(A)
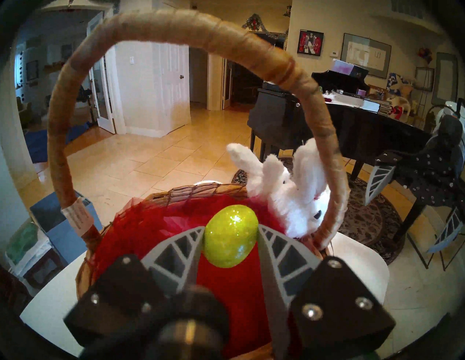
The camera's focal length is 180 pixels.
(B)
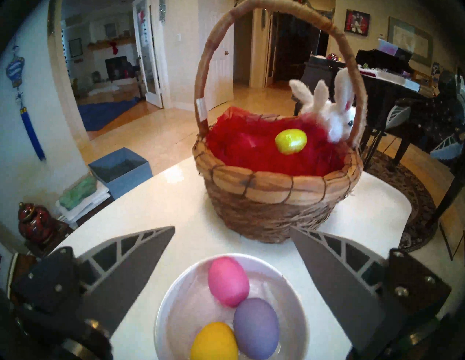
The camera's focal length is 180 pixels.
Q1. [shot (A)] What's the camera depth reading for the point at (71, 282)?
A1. Roughly 21.3 centimeters from the viewpoint.

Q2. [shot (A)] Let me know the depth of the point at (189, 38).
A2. Maybe 6.6 centimeters.

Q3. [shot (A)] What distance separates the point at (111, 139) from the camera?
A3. About 267.4 centimeters.

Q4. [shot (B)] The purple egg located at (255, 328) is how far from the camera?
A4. Looks like 13.4 centimeters.

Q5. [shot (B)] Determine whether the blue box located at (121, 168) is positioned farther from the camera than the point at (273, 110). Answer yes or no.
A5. no

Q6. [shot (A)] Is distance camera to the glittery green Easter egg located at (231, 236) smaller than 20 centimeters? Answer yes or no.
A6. yes

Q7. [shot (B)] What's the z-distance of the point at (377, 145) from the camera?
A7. I'd say 143.1 centimeters.

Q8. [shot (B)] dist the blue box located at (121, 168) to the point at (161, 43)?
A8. roughly 241.2 centimeters

